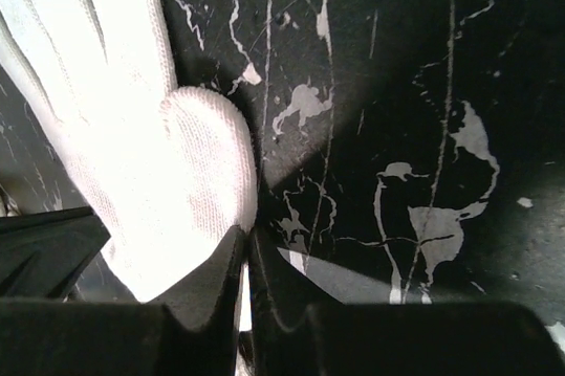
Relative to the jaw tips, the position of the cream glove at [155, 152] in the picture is higher.
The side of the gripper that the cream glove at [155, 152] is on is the left.
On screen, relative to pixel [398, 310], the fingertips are higher.
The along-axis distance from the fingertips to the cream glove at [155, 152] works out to 0.02 m.
